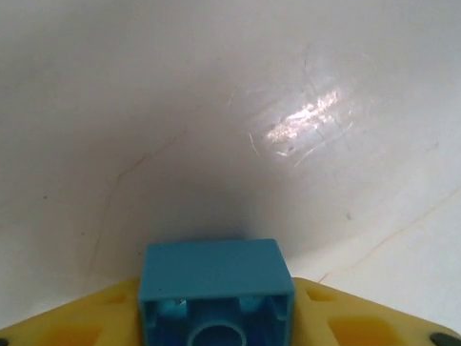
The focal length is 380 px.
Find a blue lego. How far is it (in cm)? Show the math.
Pixel: (215, 299)
Edge pixels: (141, 313), (291, 313)
Apparent span = 291 - 141 = 150 px
Real span ≈ 3.1 cm
Distance = focal length · real span / apparent span = 380 · 3.1 / 150 = 7.9 cm
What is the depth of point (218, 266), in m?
0.085
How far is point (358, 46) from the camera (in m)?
0.087
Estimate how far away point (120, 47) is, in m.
0.078
